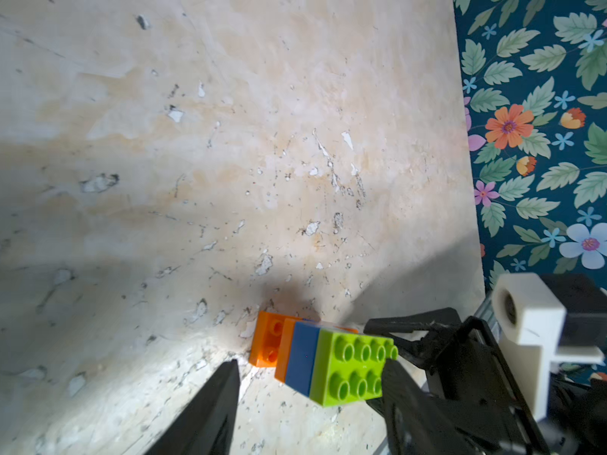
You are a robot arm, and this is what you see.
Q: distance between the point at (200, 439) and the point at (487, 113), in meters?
0.758 meters
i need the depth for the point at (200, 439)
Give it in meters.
0.063 meters
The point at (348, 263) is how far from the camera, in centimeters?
24.3 centimeters
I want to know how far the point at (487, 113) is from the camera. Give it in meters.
0.584 meters
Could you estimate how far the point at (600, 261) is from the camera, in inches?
19.2 inches
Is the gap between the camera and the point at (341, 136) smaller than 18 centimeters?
Nope
